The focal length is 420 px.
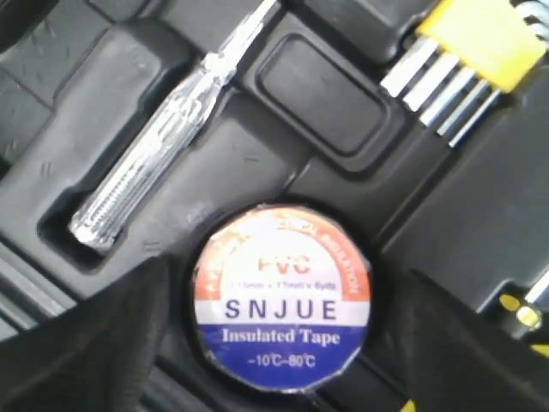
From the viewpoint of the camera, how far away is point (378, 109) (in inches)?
5.18

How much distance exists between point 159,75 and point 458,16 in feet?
0.29

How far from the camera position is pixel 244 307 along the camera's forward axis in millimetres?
114

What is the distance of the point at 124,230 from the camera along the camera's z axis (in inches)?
4.92

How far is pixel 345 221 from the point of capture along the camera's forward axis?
130 millimetres

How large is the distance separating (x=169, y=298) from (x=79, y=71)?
70mm

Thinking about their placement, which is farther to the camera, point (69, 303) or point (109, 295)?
point (69, 303)

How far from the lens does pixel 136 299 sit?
9.5cm

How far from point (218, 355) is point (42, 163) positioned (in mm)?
74

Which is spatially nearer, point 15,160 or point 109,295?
point 109,295

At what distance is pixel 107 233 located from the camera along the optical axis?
0.407ft

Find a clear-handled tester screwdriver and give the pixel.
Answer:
(163, 138)

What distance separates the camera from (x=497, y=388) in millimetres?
69

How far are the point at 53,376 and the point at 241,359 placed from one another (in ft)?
0.20

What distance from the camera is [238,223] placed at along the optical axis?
115 millimetres

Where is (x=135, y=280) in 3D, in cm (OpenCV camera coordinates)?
(-3.2, 2.1, 9.9)

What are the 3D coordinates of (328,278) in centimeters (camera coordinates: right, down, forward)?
(1.5, 2.4, 11.4)
